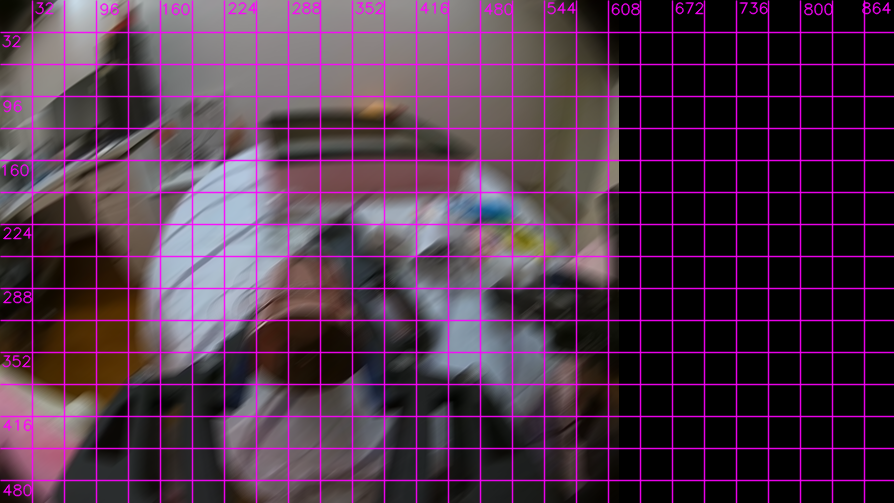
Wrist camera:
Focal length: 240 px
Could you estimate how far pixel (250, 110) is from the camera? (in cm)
113.7
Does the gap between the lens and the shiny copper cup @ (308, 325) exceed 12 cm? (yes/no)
No
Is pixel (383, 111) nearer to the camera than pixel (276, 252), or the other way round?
pixel (276, 252)
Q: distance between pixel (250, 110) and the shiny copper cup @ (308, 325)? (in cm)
137.7
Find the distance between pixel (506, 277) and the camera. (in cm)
12.5
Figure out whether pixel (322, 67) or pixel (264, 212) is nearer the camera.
pixel (264, 212)
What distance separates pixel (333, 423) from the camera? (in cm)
10.3
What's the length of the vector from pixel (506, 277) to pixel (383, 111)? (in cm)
127.7
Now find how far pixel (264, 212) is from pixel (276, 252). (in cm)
6.5
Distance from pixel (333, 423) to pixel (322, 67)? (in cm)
146.3
